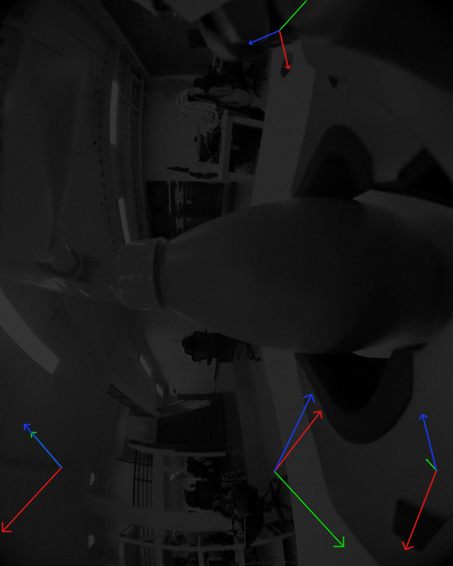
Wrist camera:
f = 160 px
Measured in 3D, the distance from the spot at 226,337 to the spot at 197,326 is 1.63 m.
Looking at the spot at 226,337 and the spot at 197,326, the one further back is the spot at 197,326.
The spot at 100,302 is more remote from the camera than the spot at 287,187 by 2.06 m.
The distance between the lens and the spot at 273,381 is 0.29 m.
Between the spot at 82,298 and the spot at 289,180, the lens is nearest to the spot at 289,180.
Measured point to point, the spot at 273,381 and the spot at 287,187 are 0.38 m apart.
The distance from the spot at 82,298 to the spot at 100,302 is 0.52 m.
